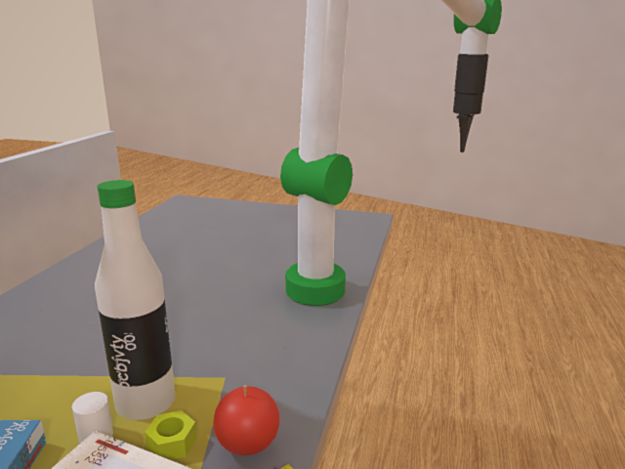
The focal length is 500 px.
Prompt: depth from camera for the cylinder at pixel <92, 415>
Measure in mm. A rough figure will do. Say it as you would aloud.
Response: four hundred forty-eight millimetres

Prompt: How far into the scene is the bottle at pixel <132, 310>, counting from the camera? Measure in mm. A rough figure will do. Say it as you would aloud.
Response: four hundred fifty-one millimetres

Prompt: Judge whether the nut at pixel <169, 428> lies more than 1100 millimetres away from the camera.
Response: no

Prompt: depth of point <563, 412>
Measure in mm. A rough figure will do. Say it as you would aloud.
Response: one thousand five hundred eighty-seven millimetres

Prompt: the camera and point <101, 271> less than 920 millimetres apart?
Response: yes

Prompt: Out of point <306, 277> and point <543, 265>, which one is the farther away?
Response: point <543, 265>

Prompt: Report the point-to-point distance between the bottle at pixel <132, 310> and point <264, 403>. Measure in mm. A rough figure will do. Say it as you would aloud.
Response: one hundred forty-four millimetres

Prompt: Point <143, 321> is how far from the camera? Measure in mm. A rough figure will do. Say it as you would aloud.
Response: four hundred sixty millimetres

